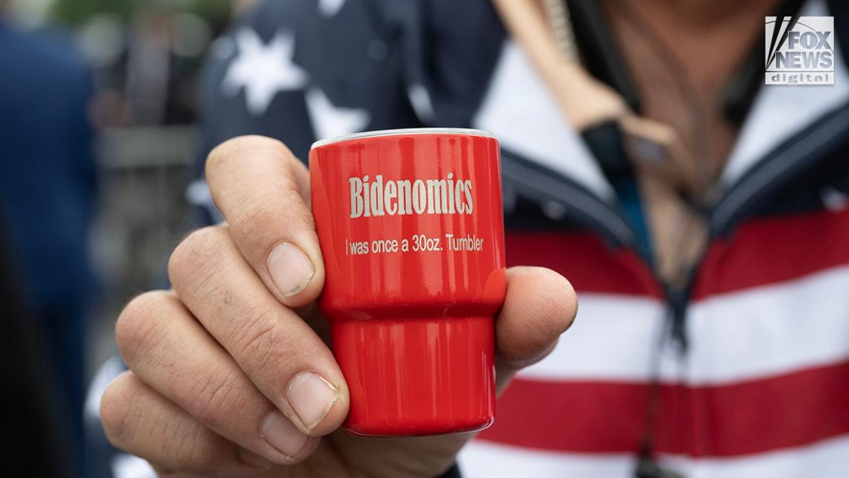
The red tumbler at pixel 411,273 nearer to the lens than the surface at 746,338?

Yes

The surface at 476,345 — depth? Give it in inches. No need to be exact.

14 in

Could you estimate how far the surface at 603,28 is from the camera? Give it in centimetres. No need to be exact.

49 cm

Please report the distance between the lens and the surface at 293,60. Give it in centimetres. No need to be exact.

52 cm

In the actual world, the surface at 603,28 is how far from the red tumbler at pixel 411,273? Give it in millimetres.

180 mm

